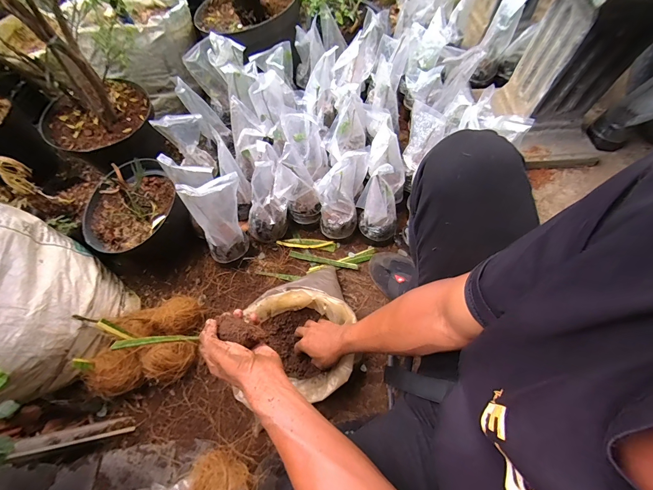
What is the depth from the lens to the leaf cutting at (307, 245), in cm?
76.7
